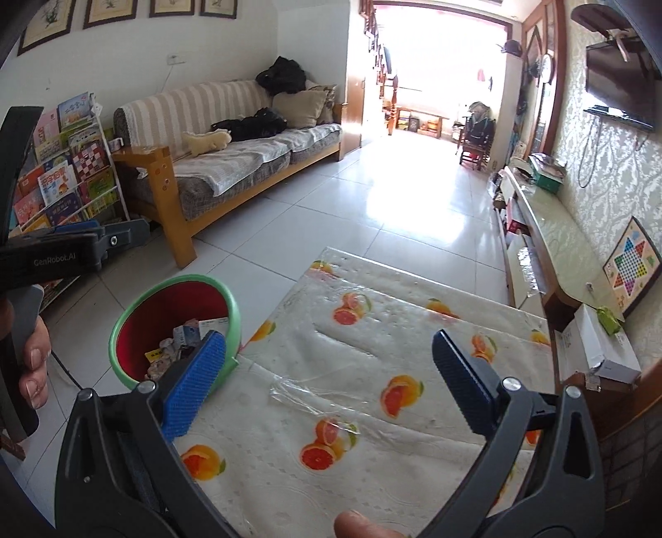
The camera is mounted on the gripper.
Question: Which of these is closer to the viewer: the spot at (311, 58) or the spot at (201, 126)?
Answer: That would be the spot at (201, 126).

Question: Which is closest to the camera between the spot at (521, 325) and the spot at (413, 68)?
Answer: The nearer one is the spot at (521, 325).

Question: How far is the spot at (384, 209) from where the picture was taken (feet)?
Answer: 5 ft or so.

Question: Could you estimate how far the spot at (438, 56) is from the camera (feet)?
Answer: Looks like 10 ft.

Question: How far is the spot at (521, 325) to the spot at (201, 126) (feet)?
Answer: They're about 6 ft apart.

